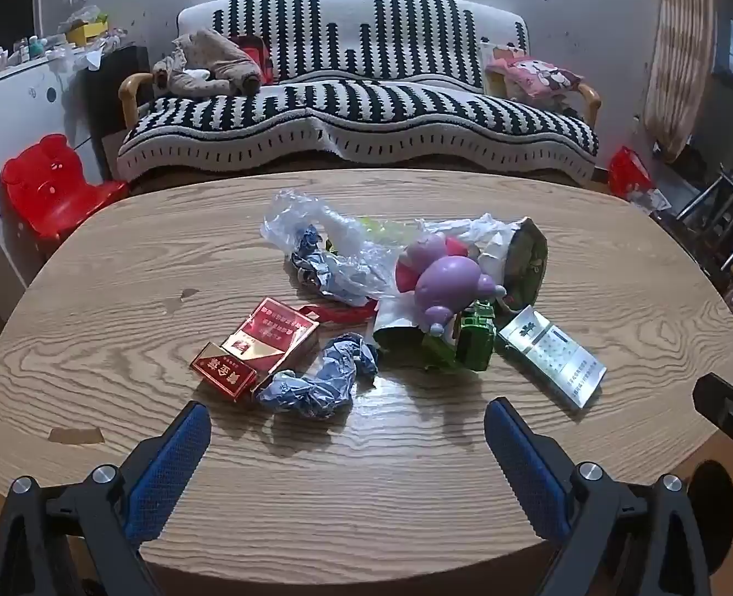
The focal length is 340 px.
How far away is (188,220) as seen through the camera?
0.421m

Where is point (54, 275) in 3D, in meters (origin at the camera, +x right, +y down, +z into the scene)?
(-0.444, -0.037, 0.332)

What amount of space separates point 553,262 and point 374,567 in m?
0.387

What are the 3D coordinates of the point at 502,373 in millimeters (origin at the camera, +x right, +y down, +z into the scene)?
(116, 63, 267)

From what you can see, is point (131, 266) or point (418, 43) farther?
point (418, 43)

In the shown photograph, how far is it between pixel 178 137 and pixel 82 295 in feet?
2.295

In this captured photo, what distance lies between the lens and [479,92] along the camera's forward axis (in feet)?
4.034

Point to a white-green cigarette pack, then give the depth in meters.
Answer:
[552, 355], 0.265 meters

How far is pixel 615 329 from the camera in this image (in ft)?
1.013

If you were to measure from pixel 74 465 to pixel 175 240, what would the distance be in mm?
300

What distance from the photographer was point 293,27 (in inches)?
41.24

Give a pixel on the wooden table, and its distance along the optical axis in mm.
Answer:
(121, 292), 314 mm

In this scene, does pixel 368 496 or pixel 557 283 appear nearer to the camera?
pixel 368 496

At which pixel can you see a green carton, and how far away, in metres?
(474,335), 0.211 metres

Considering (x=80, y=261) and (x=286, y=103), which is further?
(x=286, y=103)

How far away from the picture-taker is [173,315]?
0.967 ft

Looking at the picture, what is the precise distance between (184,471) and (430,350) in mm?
192

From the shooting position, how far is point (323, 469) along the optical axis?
0.205 metres

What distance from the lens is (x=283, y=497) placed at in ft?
0.618

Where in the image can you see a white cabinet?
(12,114)

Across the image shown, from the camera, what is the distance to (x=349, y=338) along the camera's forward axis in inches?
9.96

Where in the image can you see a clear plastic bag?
(342,236)

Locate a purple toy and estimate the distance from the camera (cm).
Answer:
[452, 286], 23.2 cm
